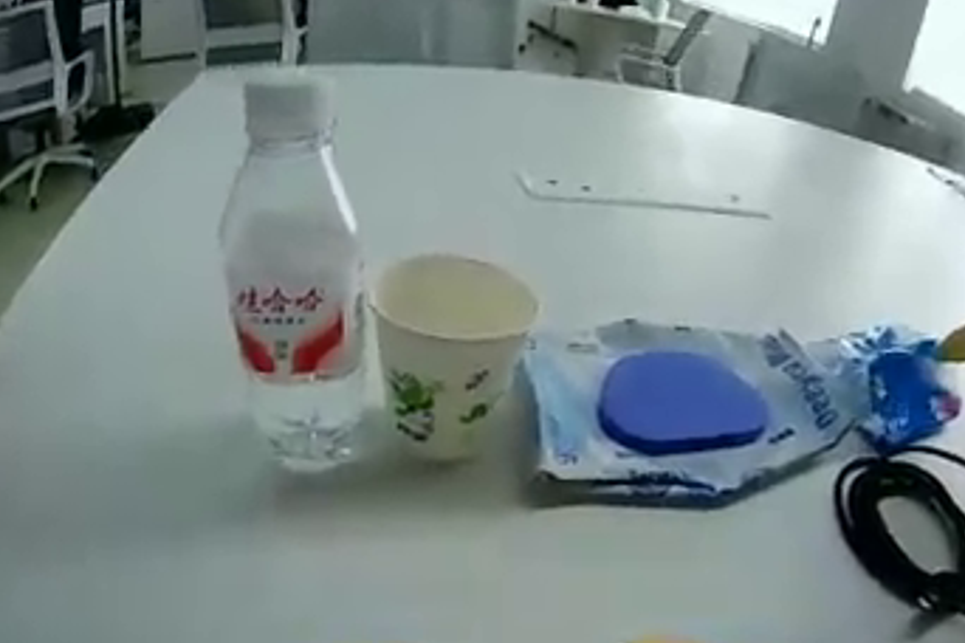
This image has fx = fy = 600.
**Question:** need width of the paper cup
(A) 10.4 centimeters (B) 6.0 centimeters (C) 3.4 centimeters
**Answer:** (B)

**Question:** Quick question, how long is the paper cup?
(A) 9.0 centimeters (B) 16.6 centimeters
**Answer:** (A)

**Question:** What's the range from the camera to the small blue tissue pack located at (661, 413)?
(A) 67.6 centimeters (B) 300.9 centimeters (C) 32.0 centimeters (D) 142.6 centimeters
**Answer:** (C)

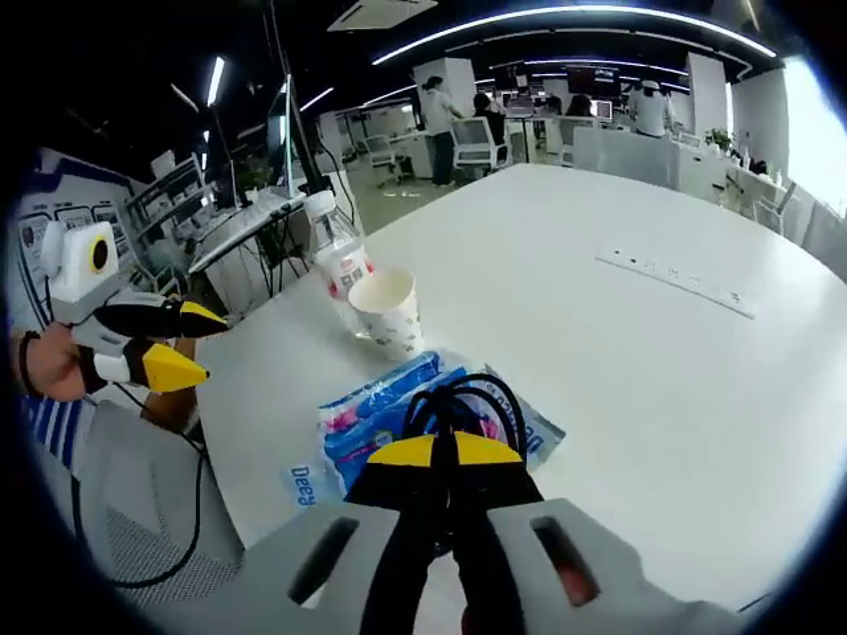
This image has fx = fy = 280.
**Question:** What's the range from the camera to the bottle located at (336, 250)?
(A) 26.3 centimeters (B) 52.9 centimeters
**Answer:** (A)

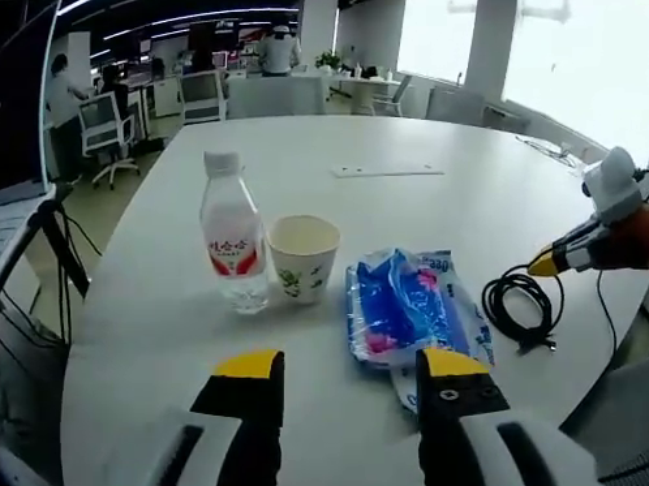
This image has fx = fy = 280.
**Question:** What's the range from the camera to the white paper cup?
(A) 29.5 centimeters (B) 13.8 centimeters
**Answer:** (A)

